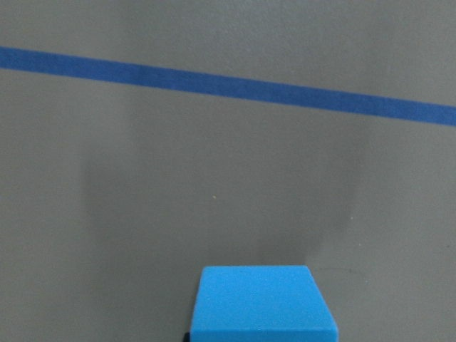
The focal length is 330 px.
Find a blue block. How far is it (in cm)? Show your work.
Position in the image: (246, 303)
Edge pixels: (195, 303), (325, 303)
Span in the image = 325 - 195 = 130 px
Actual span ≈ 5.1 cm
Distance from the camera = focal length * actual span / span in the image = 330 * 5.1 / 130 = 12.9 cm
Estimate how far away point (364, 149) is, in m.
0.181
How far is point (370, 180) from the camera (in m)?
0.184
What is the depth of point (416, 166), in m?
0.184
